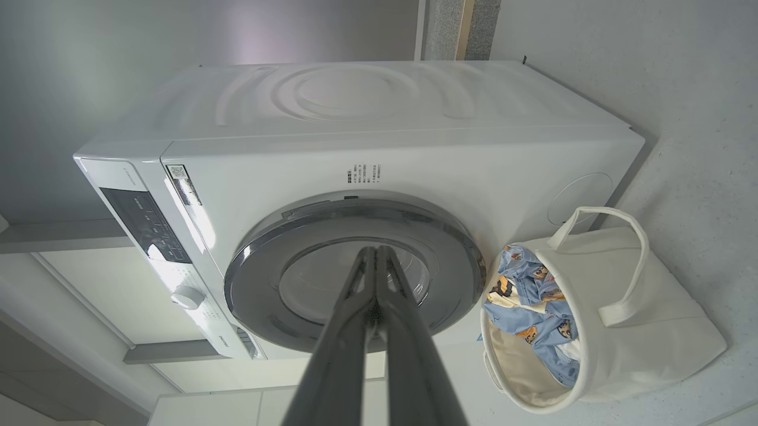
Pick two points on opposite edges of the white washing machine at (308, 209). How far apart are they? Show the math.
True size ≈ 81.6 cm
Edges: (115, 216), (605, 200)
Apparent size = √((605 − 115)² + (216 − 200)²) = 490 px
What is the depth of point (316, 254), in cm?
51.9
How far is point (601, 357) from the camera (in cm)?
34.0
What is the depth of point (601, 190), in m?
0.489
